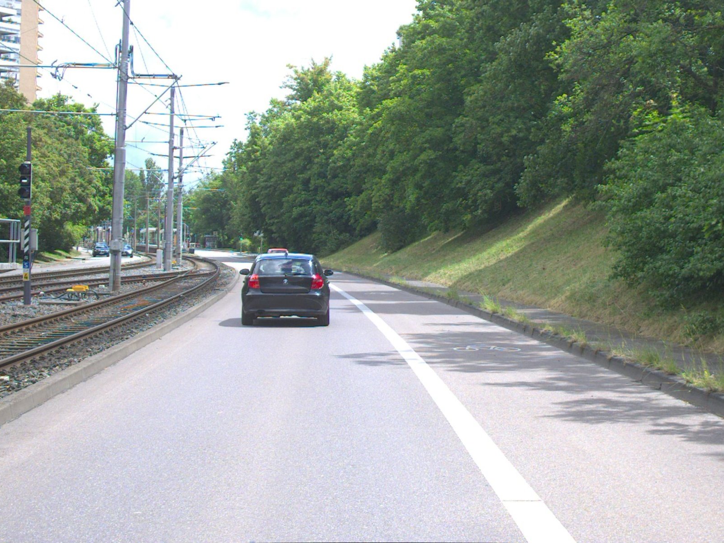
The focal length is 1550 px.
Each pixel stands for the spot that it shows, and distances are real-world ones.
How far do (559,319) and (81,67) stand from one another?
2710 centimetres

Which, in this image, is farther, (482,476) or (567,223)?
(567,223)

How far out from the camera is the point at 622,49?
94.3 feet

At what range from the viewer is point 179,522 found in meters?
8.65

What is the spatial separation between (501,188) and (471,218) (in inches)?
240

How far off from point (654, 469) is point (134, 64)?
43232 mm

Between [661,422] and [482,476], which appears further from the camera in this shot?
[661,422]

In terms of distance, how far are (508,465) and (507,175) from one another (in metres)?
61.6

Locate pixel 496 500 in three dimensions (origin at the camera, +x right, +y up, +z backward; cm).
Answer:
(82, -139, -943)

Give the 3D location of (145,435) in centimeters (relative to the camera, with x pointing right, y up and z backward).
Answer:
(-176, -132, -1261)

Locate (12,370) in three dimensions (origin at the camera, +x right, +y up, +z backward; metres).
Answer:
(-4.16, -1.17, -18.50)

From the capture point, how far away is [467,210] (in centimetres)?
7734

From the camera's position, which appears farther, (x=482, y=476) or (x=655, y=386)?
(x=655, y=386)

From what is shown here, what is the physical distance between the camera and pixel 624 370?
19563 mm

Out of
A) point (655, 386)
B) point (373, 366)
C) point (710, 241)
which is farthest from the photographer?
point (710, 241)

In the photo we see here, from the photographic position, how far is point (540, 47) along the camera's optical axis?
5006 cm

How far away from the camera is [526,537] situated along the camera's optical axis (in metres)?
8.26

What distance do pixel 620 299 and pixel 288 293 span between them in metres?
6.57

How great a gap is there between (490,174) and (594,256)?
33.4 metres

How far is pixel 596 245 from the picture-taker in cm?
4314

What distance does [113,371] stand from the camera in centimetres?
1855

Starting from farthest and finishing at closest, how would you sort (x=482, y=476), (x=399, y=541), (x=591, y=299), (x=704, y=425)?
(x=591, y=299), (x=704, y=425), (x=482, y=476), (x=399, y=541)

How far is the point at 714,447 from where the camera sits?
39.5 feet
